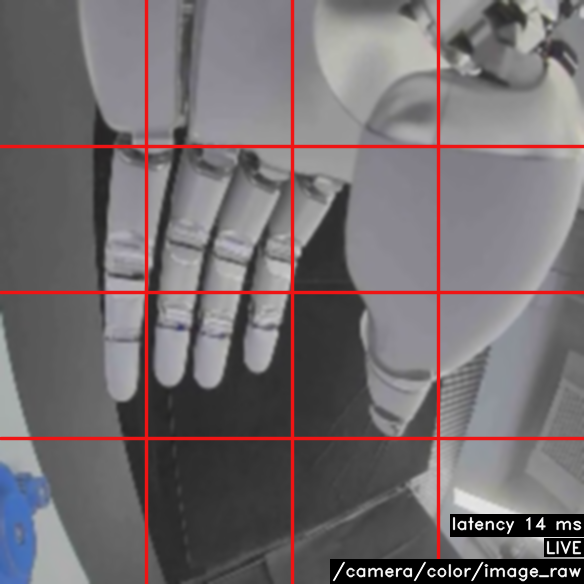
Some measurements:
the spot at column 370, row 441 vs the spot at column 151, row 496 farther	spot at column 370, row 441
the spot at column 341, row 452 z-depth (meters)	0.935
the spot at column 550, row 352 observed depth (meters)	1.438
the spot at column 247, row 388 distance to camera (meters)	0.778
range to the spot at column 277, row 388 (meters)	0.810
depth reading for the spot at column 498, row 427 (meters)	1.760
